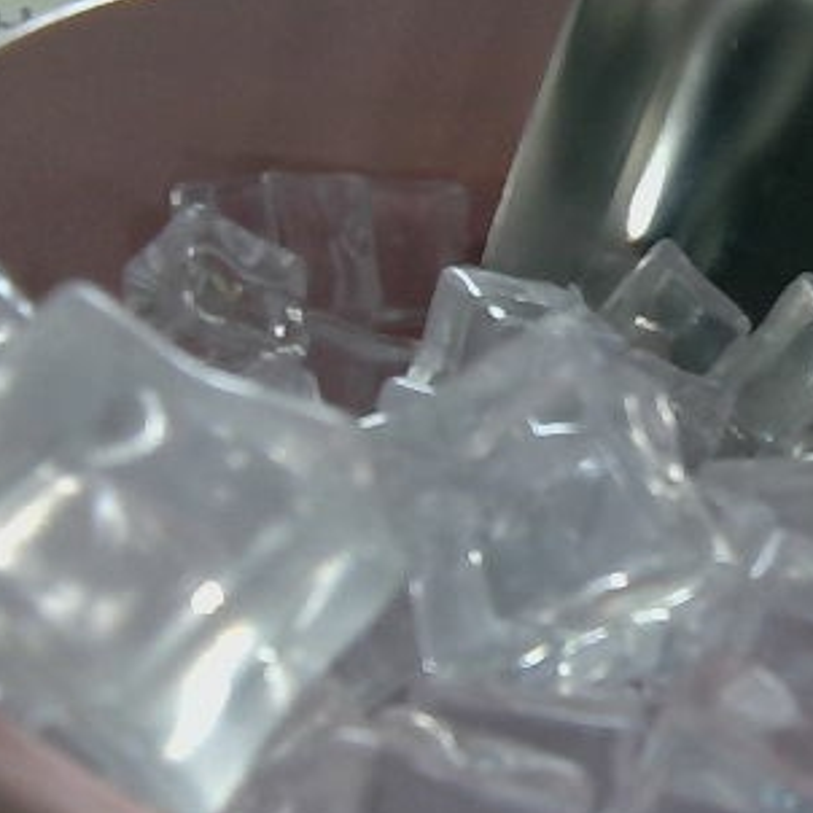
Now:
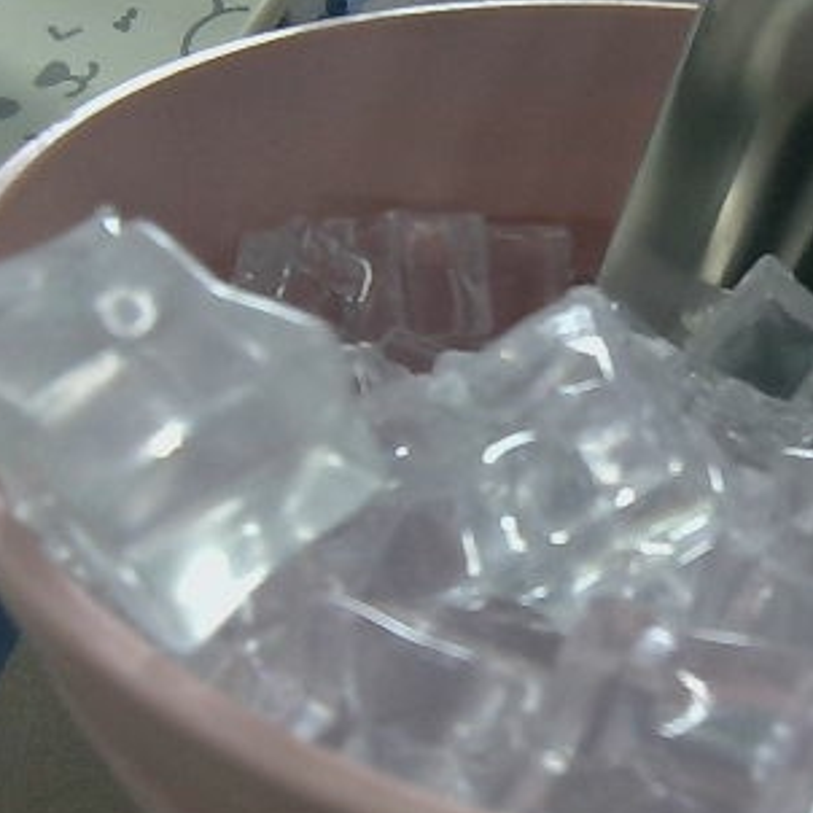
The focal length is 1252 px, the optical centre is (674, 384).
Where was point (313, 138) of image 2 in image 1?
[225, 85]
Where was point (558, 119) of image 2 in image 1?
[500, 71]
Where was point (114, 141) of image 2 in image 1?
out of view
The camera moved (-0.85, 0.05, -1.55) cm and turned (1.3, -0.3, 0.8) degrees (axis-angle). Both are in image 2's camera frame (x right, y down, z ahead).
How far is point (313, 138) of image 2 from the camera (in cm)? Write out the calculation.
In image 1: (225, 85)
Lens distortion: small
With the camera's turn undone = (225, 85) rotated by (-1.3, 0.3, -0.8) degrees = (231, 122)
Shift in x = 231 - 313 = -82 px
Pixels from centre = 231 - 674 = -443 px
Depth = (focal length · move right - pixels from centre · move ahead) / shift = (1252 · (-0.85) - (-443) · (-1.55)) / (-82) = (-1064.2 - 686.65) / (-82) = -1750.85 / (-82) = 21.4 cm
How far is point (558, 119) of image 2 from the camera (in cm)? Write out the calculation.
In image 1: (500, 71)
Lens distortion: small
With the camera's turn undone = (500, 71) rotated by (-1.3, 0.3, -0.8) degrees = (503, 104)
Shift in x = 503 - 558 = -55 px
Pixels from centre = 503 - 674 = -171 px
Depth = (focal length · move right - pixels from centre · move ahead) / shift = (1252 · (-0.85) - (-171) · (-1.55)) / (-55) = (-1064.2 - 265.05) / (-55) = -1329.25 / (-55) = 24.2 cm
